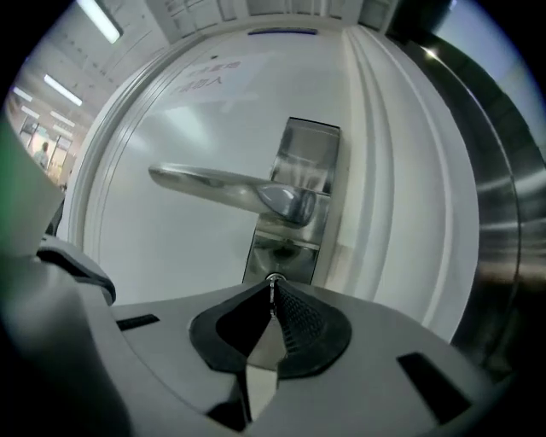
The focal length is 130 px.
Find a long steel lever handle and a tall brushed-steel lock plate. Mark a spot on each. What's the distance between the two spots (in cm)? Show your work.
Long steel lever handle: at (288, 204), depth ≈ 6.9 cm
Tall brushed-steel lock plate: at (283, 247), depth ≈ 11.9 cm
Gap in the image plane ≈ 3.5 cm
Depth gap = 11.9 − 6.9 = 5.0 cm
Straight-line distance = √(gap in the image plane² + depth gap²) = √(3.5² + 5.0²) = 6.1 cm
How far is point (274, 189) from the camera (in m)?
0.067
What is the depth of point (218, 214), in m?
0.140
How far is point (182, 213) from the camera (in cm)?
14.6
